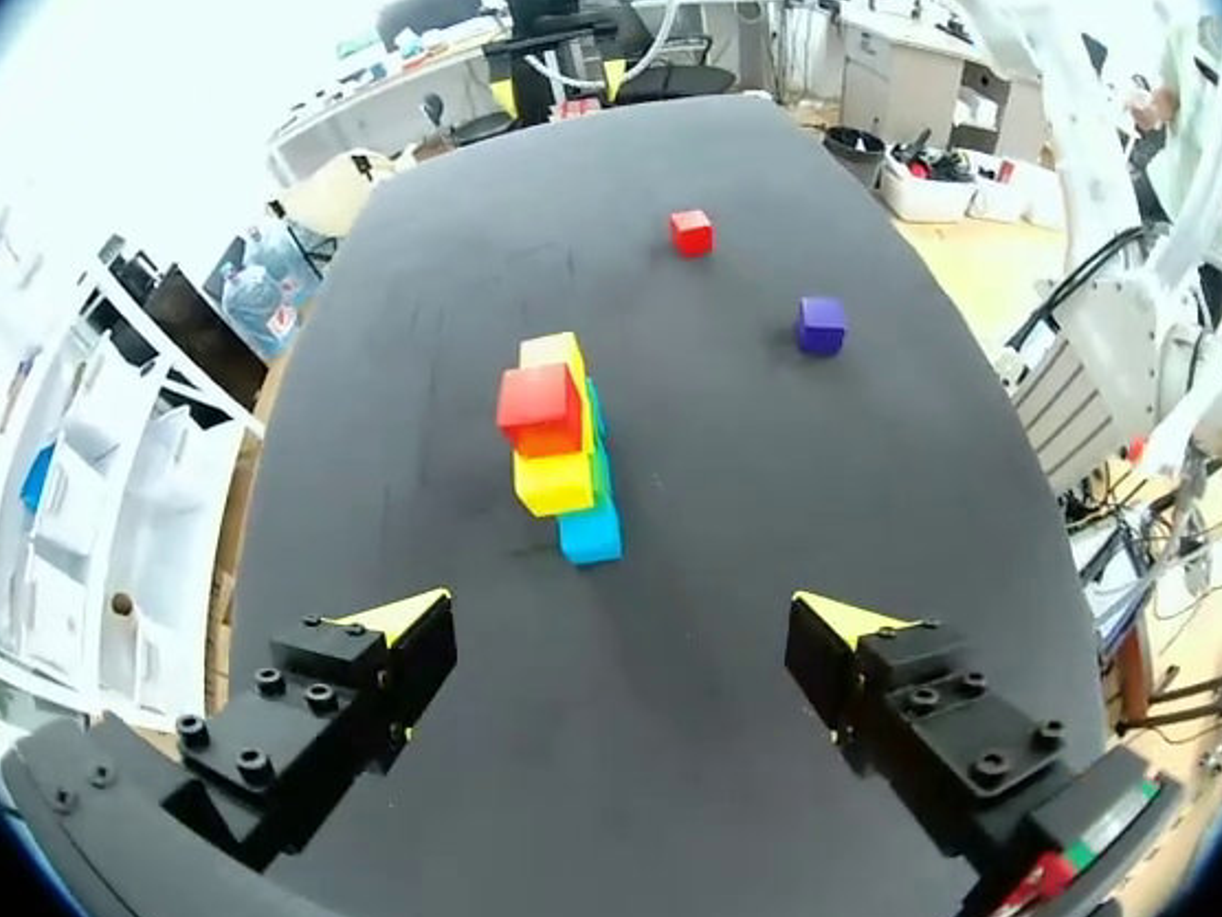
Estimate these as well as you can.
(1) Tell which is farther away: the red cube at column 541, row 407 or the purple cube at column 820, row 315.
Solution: the purple cube
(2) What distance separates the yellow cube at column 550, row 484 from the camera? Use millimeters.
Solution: around 203 millimeters
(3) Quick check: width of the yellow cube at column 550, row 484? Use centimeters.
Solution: around 3.5 centimeters
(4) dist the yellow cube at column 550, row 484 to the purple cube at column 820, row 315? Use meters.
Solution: around 0.228 meters
